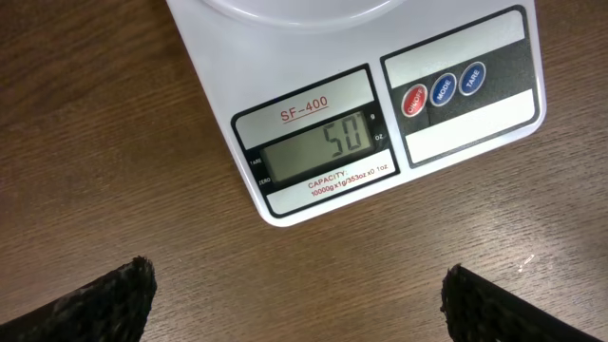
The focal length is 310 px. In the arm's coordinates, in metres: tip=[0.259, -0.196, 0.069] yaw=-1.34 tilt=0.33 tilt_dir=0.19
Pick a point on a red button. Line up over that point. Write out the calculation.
Red button: pixel (414, 99)
Where the gripper would land: (301, 221)
Offset right in the picture ≈ 0.054 m
Offset up in the picture ≈ 0.062 m
Picture right, in the arm's axes = (cos(yaw), sin(yaw)) = (cos(-1.34), sin(-1.34)) = (0.229, -0.973)
Picture up, in the arm's axes = (-sin(yaw), cos(yaw)) = (0.973, 0.229)
Move = offset right * picture right + offset up * picture up = 0.054 * (0.229, -0.973) + 0.062 * (0.973, 0.229) = (0.073, -0.038) m
Goal = tip + move = (0.259, -0.196) + (0.073, -0.038) = (0.332, -0.234) m
Distance to move = sqrt(0.073^2 + (-0.038)^2) = 0.082 m
Already lined up (within 0.02 m)? 0.082 >= 0.02, so no
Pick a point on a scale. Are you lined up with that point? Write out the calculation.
Scale: pixel (366, 90)
Where the gripper would land: (301, 221)
Offset right in the picture ≈ 0.030 m
Offset up in the picture ≈ 0.066 m
Picture right, in the arm's axes = (cos(yaw), sin(yaw)) = (cos(-1.34), sin(-1.34)) = (0.229, -0.973)
Picture up, in the arm's axes = (-sin(yaw), cos(yaw)) = (0.973, 0.229)
Move = offset right * picture right + offset up * picture up = 0.030 * (0.229, -0.973) + 0.066 * (0.973, 0.229) = (0.071, -0.014) m
Goal = tip + move = (0.259, -0.196) + (0.071, -0.014) = (0.330, -0.210) m
Distance to move = sqrt(0.071^2 + (-0.014)^2) = 0.072 m
Lined up (within 0.02 m)? 0.072 >= 0.02, so no
